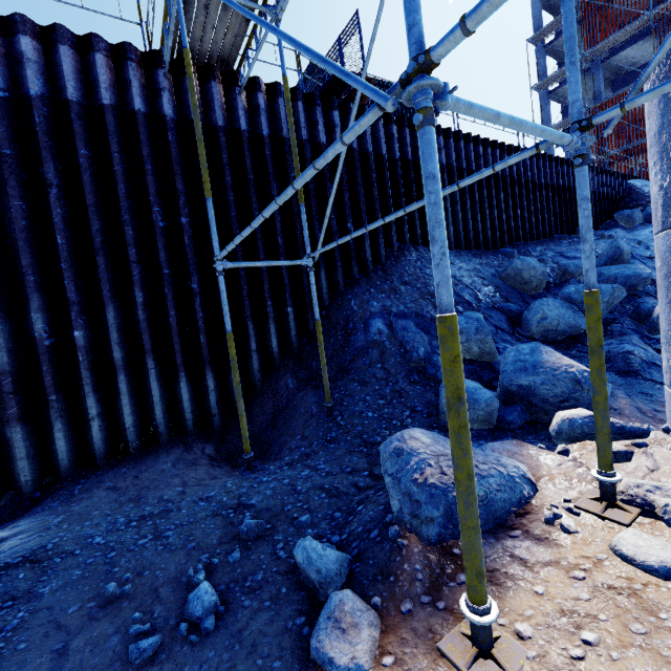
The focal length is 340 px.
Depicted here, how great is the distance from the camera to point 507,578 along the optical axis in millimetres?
2105

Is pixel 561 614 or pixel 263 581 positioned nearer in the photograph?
pixel 561 614

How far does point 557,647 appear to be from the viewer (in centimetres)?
161

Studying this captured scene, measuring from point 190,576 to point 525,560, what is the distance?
266cm

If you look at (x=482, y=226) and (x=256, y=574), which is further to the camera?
(x=482, y=226)

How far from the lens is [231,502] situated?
13.5ft

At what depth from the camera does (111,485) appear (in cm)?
524

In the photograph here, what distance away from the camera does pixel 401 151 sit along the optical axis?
391 inches

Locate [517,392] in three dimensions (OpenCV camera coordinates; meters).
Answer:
(2.52, 0.79, 4.66)

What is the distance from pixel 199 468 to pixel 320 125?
816cm

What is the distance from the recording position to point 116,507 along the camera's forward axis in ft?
14.8

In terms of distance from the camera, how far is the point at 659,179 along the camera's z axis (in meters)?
3.02

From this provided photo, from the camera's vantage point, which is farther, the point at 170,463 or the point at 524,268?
the point at 524,268

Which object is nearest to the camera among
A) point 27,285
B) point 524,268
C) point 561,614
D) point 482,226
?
point 561,614

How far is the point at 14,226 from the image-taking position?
5.38 metres

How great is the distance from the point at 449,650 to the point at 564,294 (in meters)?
8.35

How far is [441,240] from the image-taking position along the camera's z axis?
1507 mm

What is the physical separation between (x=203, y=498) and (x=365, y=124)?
449 cm

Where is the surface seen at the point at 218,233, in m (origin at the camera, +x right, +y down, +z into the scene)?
(-2.48, -2.17, 7.11)

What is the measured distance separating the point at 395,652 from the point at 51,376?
6385 mm

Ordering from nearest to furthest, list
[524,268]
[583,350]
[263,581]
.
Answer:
[263,581]
[583,350]
[524,268]

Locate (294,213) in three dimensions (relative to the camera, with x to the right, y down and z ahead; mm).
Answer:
(-980, -2891, 7941)

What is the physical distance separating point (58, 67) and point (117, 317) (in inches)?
171
